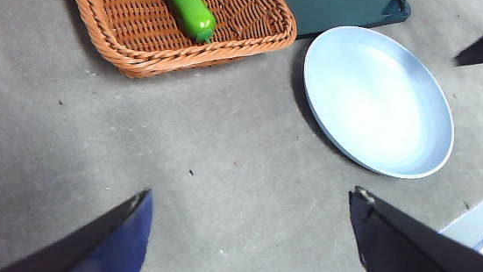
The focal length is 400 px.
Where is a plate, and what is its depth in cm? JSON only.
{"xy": [378, 103], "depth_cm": 48.2}
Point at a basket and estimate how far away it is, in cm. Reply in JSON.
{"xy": [134, 32], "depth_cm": 38.2}
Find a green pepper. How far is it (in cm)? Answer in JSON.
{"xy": [195, 18], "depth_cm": 37.7}
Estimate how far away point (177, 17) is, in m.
0.39
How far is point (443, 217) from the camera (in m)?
0.44
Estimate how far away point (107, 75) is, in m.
0.36
